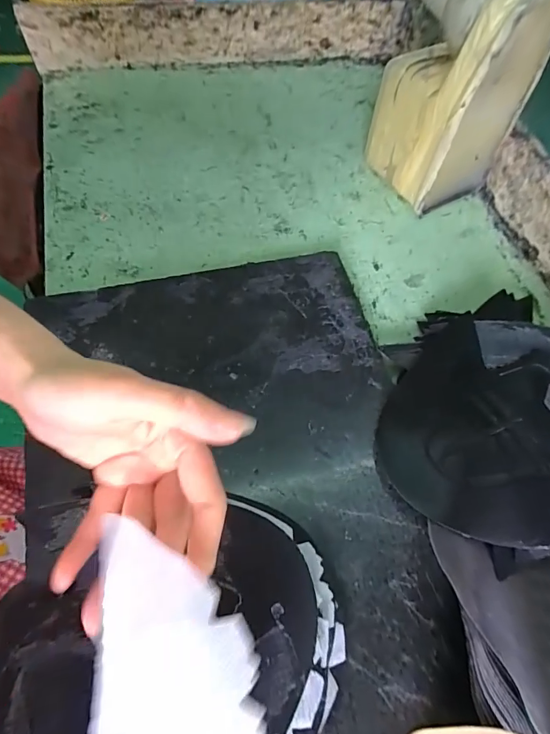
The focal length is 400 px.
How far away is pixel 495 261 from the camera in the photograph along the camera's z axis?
0.464 metres

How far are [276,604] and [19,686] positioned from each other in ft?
0.420

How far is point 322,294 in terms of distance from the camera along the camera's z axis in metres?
0.389

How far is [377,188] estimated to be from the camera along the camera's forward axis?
51.0 cm

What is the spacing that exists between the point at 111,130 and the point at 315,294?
1.209 feet

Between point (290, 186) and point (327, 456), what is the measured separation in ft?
1.133

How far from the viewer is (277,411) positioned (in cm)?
32.8

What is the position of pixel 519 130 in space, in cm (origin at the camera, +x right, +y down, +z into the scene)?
(28.0, -26.9, 46.0)

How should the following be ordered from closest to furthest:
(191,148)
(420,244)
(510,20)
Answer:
(510,20) → (420,244) → (191,148)

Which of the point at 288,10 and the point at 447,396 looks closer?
the point at 447,396

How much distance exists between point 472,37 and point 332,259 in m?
0.220

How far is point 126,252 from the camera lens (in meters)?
0.431

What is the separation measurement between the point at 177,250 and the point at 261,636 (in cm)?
36.1

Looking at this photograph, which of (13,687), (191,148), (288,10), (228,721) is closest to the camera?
(228,721)

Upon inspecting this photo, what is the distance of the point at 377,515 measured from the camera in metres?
0.294

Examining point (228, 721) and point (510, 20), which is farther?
point (510, 20)

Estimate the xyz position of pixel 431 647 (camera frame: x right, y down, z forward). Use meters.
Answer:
(0.102, 0.183, 0.256)

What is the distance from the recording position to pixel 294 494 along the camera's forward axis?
0.972 ft

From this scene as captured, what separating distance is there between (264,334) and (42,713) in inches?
10.87

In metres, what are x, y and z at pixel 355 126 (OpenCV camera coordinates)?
(0.114, -0.336, 0.570)

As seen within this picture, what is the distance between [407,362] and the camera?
362mm

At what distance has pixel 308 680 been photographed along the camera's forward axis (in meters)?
0.220

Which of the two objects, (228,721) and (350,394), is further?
(350,394)
